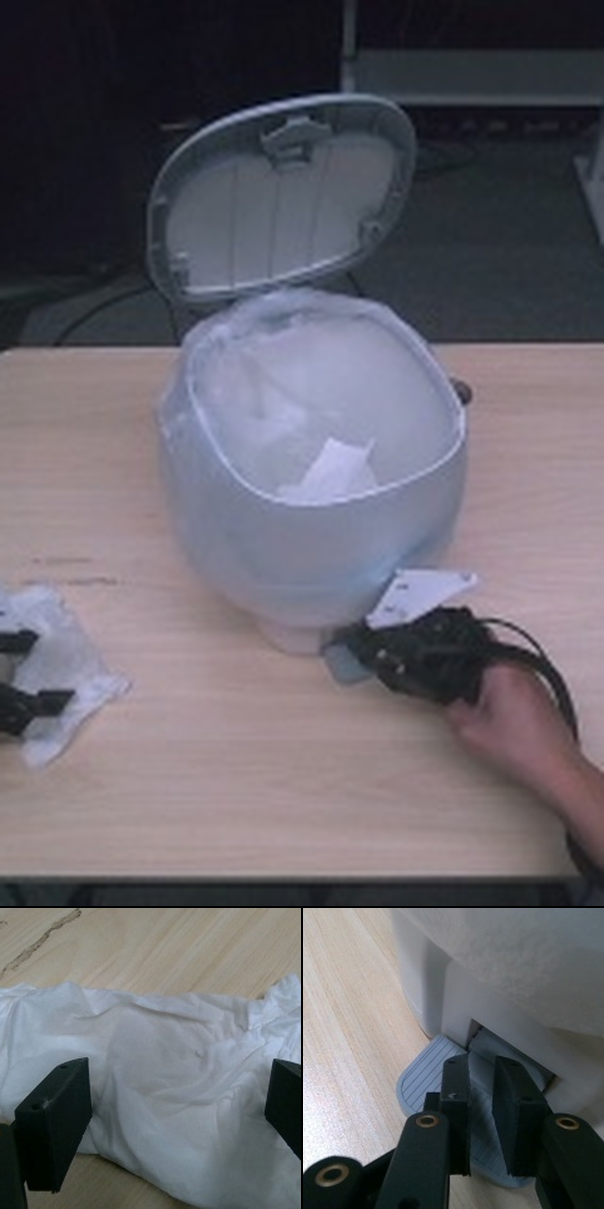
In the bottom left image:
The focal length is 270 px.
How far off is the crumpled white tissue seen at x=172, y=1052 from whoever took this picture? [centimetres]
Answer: 11.2 centimetres
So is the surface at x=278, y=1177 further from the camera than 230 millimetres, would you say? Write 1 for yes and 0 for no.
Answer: 0
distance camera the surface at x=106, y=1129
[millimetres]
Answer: 98 millimetres
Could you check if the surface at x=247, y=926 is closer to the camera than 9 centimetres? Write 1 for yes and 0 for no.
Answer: 0
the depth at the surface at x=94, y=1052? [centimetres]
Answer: 10.7 centimetres
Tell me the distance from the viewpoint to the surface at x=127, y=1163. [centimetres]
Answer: 9.6 centimetres
